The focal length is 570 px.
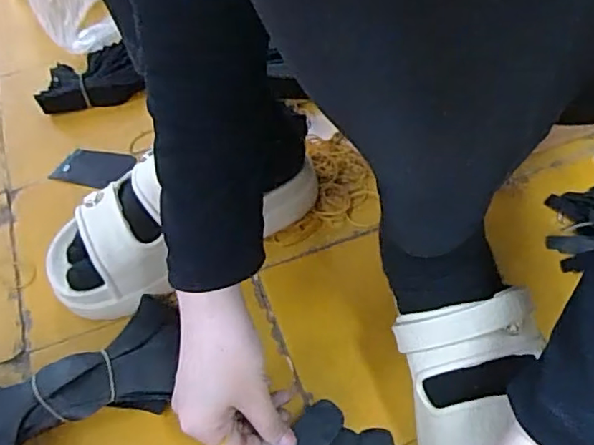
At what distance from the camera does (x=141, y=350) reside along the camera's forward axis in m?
0.457

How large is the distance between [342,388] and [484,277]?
0.145 m

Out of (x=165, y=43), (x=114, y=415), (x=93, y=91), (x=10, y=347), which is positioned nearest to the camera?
(x=165, y=43)

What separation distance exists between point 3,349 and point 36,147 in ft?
0.820

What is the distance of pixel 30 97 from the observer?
28.70 inches

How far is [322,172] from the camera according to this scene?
58.6 cm

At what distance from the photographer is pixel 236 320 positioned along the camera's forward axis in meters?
0.363

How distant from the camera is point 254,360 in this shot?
37.3 centimetres

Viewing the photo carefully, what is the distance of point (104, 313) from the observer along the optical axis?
0.504 meters

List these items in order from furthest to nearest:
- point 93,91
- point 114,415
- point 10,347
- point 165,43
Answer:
point 93,91 > point 10,347 > point 114,415 > point 165,43

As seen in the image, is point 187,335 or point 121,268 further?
point 121,268

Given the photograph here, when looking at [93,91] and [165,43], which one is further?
[93,91]

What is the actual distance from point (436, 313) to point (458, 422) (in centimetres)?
7.6

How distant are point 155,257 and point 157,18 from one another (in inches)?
8.10

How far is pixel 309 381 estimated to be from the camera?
1.496 feet

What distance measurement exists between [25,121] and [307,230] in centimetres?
36.1

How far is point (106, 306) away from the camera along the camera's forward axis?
1.638 feet

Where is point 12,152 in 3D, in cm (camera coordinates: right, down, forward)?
(-29.8, -7.1, 66.1)

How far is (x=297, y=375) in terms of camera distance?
461mm

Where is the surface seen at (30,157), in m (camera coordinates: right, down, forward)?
(-0.280, -0.066, 0.659)

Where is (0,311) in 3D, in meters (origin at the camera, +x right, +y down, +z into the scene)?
(-0.256, 0.080, 0.530)

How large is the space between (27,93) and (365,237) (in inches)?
17.84

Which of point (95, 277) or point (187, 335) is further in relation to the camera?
point (95, 277)
